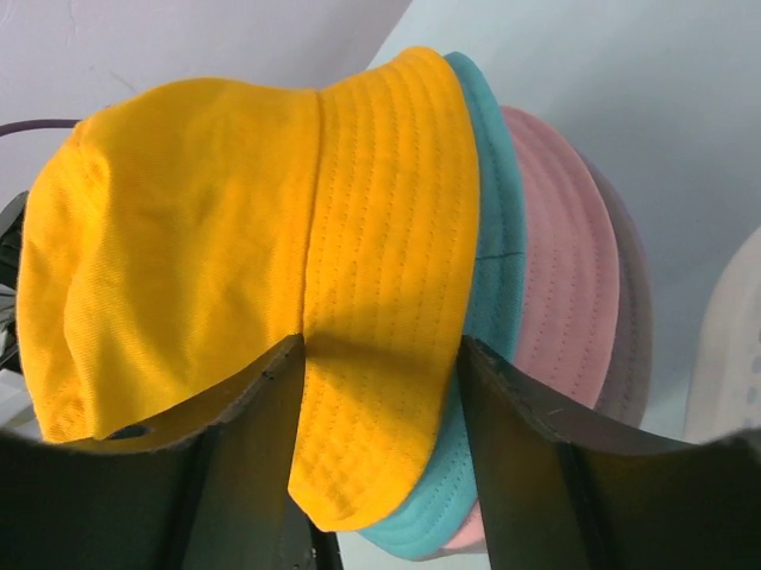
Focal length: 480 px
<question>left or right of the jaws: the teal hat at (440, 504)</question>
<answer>right</answer>
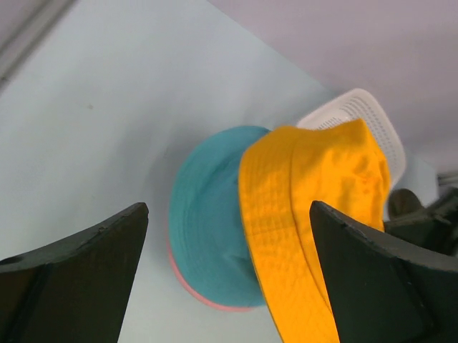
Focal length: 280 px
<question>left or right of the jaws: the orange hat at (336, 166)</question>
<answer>right</answer>
